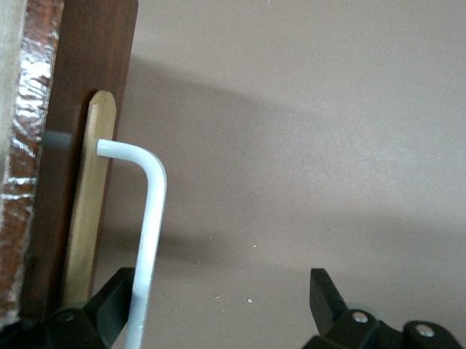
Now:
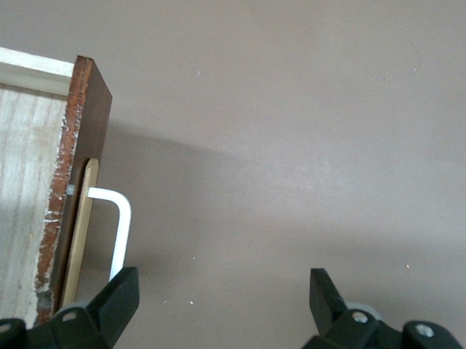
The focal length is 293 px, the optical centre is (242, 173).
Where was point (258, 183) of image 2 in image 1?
[342, 153]
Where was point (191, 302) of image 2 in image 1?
[249, 300]
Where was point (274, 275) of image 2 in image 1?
[356, 274]
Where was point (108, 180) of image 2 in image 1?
[150, 143]
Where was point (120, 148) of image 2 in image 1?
[165, 101]
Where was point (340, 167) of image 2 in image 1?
[455, 136]
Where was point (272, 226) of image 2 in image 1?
[358, 211]
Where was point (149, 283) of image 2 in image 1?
[198, 273]
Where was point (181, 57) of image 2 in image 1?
out of view
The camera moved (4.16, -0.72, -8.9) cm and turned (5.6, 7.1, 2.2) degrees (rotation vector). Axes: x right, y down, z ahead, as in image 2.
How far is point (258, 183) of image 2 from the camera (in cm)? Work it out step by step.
In image 1: (342, 153)
Lens distortion: small
With the camera's turn undone = (342, 153) rotated by (-5.6, -7.1, -2.2) degrees = (302, 179)
Disparity in x = 302 - 258 = 44 px
Pixels from centre = 302 - 242 = 60 px
Depth = (focal length * move right - pixels from centre * move ahead) / disparity = (293 * 4.16 - 60 * (-8.9)) / 44 = (1218.88 - (-534)) / 44 = 1752.88 / 44 = 39.8 cm
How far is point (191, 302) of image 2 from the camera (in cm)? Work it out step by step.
In image 1: (249, 300)
Lens distortion: small
With the camera's turn undone = (249, 300) rotated by (-5.6, -7.1, -2.2) degrees = (218, 337)
Disparity in y = 337 - 302 = 35 px
Pixels from centre = 337 - 173 = 164 px
Depth = (focal length * move down - pixels from centre * move ahead) / disparity = (293 * (-0.72) - 164 * (-8.9)) / 35 = (-210.96 - (-1459.6)) / 35 = 1248.64 / 35 = 35.7 cm
